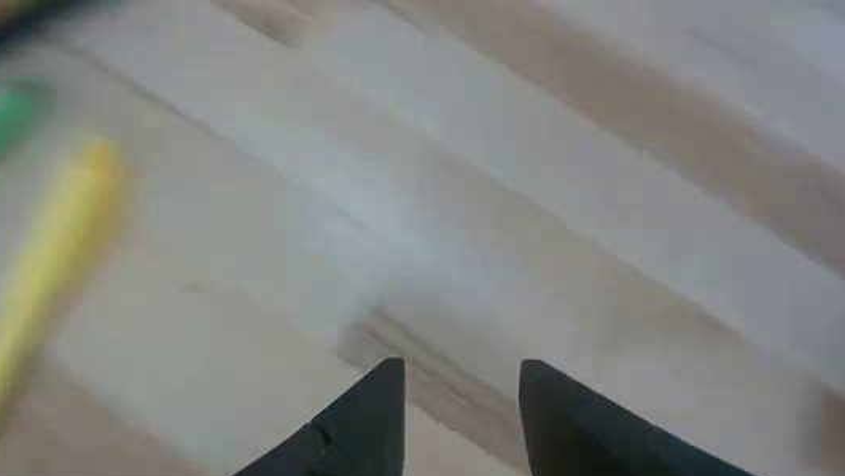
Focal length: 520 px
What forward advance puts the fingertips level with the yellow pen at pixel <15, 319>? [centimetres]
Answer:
Along where the gripper points, the separation between its tips and the yellow pen at pixel <15, 319> is 5.2 centimeters.
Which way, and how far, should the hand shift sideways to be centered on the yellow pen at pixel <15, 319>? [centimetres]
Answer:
Measured sideways from the fingers, the position of the yellow pen at pixel <15, 319> is 13.6 centimeters to the left.
